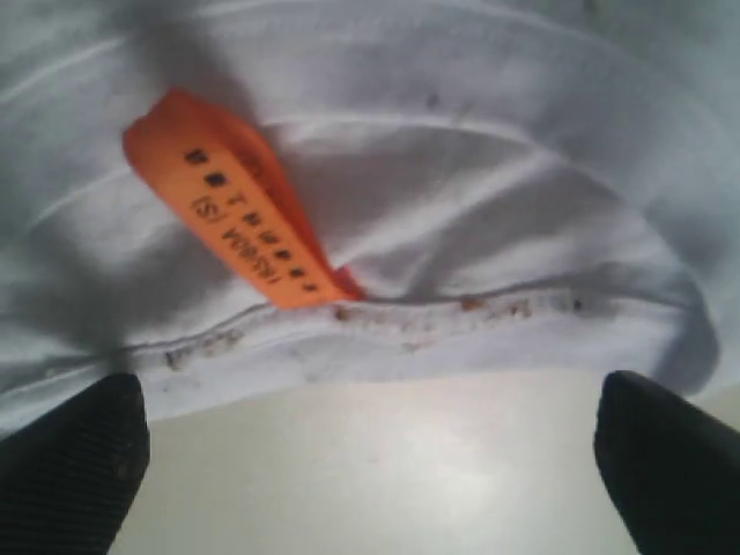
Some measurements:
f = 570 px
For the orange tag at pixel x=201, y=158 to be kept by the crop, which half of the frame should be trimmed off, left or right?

Right

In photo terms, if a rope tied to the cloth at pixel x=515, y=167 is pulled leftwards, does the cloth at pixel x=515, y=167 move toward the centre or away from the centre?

Toward the centre

